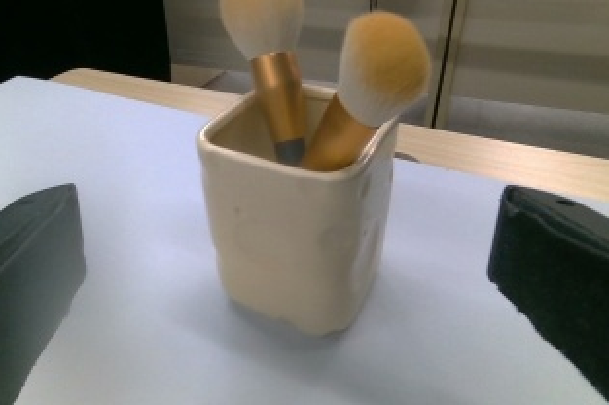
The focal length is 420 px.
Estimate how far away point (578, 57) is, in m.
1.15
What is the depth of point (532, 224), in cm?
7.8
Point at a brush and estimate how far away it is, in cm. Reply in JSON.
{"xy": [386, 59], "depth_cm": 13.4}
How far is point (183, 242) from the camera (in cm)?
30.0
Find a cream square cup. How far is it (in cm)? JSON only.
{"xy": [296, 219], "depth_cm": 18.0}
